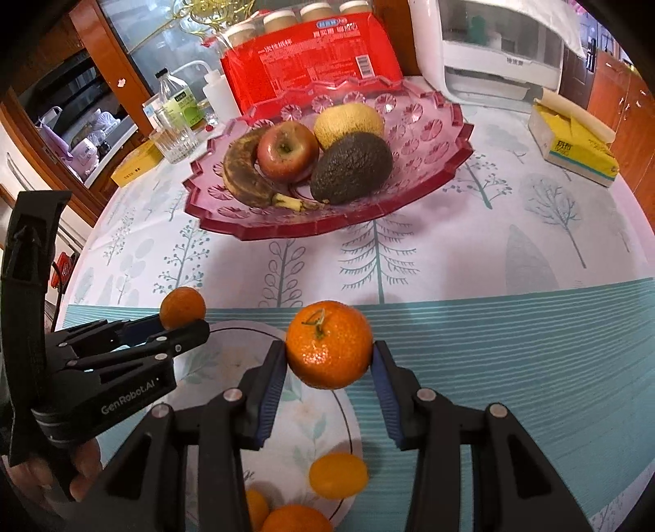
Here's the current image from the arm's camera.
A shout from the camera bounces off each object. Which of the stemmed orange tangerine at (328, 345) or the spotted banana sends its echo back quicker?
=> the stemmed orange tangerine
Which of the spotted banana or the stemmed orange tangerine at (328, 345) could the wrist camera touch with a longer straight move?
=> the spotted banana
